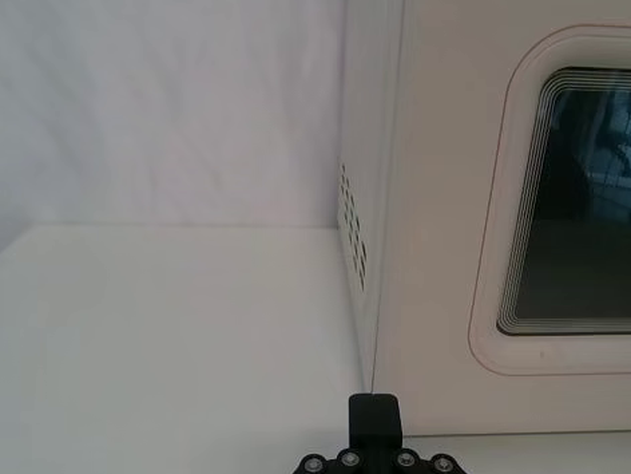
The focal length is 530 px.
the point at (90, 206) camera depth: 54.6 centimeters
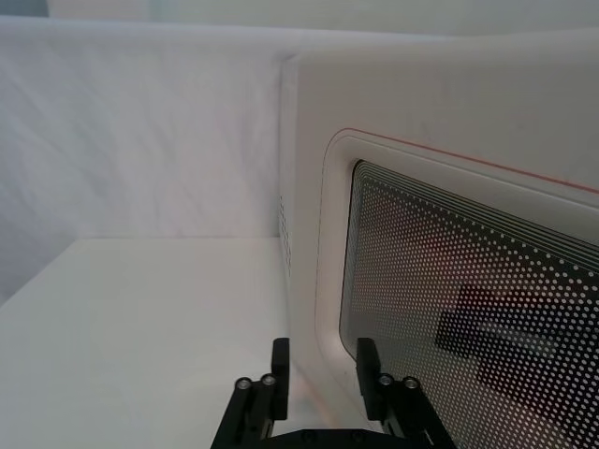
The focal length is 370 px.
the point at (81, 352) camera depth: 34.0 centimeters
